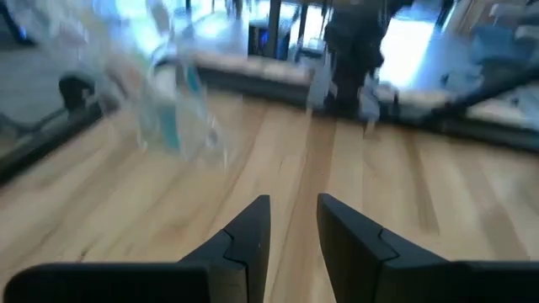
The distance from the gripper fingertips to the tumbler at (168,114) is what?
Answer:
about 272 mm
